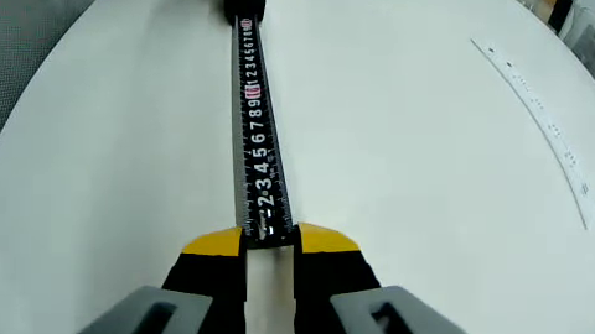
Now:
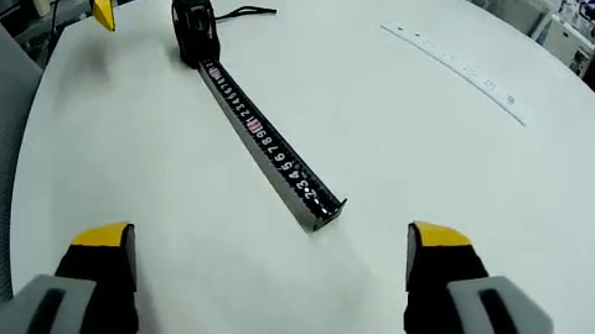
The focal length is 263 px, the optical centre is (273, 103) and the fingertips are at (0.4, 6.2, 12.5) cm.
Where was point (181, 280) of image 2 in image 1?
[97, 235]
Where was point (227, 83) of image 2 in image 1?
[252, 37]
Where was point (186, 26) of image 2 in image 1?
out of view
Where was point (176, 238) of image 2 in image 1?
[119, 198]
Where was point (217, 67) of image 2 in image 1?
[252, 20]
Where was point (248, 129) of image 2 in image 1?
[243, 92]
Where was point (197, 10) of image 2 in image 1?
out of view
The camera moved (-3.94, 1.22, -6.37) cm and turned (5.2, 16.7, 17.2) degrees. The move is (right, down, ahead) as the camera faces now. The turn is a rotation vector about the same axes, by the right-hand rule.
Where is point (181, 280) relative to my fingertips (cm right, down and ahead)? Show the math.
Match in image 1: (97, 235)
Lens distortion: too large to triangulate
Estimated depth: about 13.3 cm
Right of the camera: about -5.9 cm
Down from the camera: about 11.3 cm
Offset = (right, down, depth) - fingertips = (-5.9, 11.3, 13.3) - (0.4, 6.2, 12.5) = (-6.3, 5.1, 0.8) cm
Would the fingertips close on that exact spot? no
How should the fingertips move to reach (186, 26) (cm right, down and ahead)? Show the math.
Match in image 1: out of view, so can't triangulate
Estimated depth: about 28.4 cm
Right of the camera: about -10.1 cm
Down from the camera: about -9.0 cm
Offset = (right, down, depth) - fingertips = (-10.1, -9.0, 28.4) - (0.4, 6.2, 12.5) = (-10.5, -15.2, 15.9) cm
Would the fingertips close on that exact spot? no
